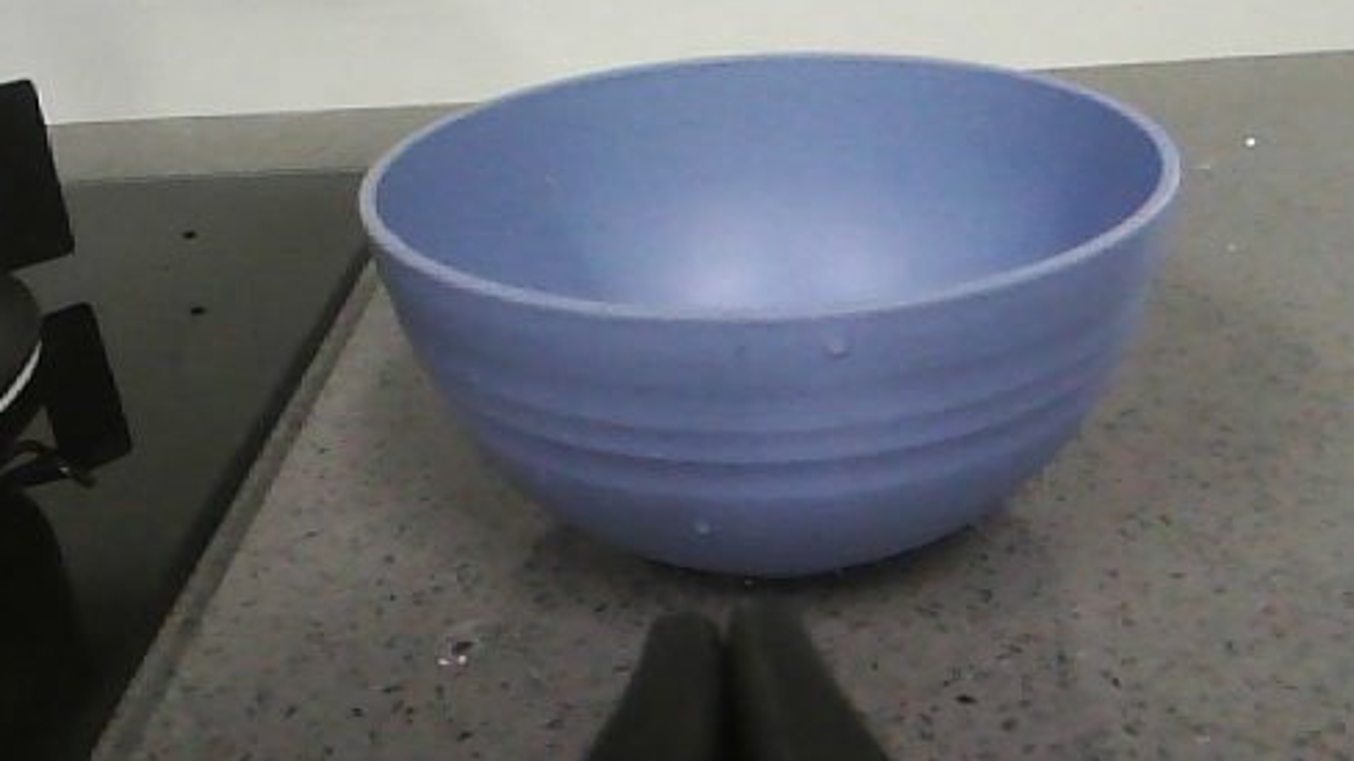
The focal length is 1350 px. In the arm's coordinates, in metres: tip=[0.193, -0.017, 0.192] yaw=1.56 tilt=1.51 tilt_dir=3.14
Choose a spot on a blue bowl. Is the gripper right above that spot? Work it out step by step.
Blue bowl: pixel (787, 217)
Spot straight below the gripper: below the picture
Error right in the picture ≈ 0.013 m
Error up in the picture ≈ 0.224 m
Picture right, in the arm's axes = (cos(yaw), sin(yaw)) = (cos(1.56), sin(1.56)) = (0.011, 1.000)
Picture up, in the arm's axes = (-sin(yaw), cos(yaw)) = (-1.000, 0.011)
Move = error right × picture right + error up × picture up = 0.013 × (0.011, 1.000) + 0.224 × (-1.000, 0.011) = (-0.224, 0.015) m
Goal = tip + move = (0.193, -0.017) + (-0.224, 0.015) = (-0.031, -0.002) m
Distance to move = √((-0.224)² + 0.015²) = 0.225 m
Lined up (within 0.02 m)? 0.225 ≥ 0.02, so no
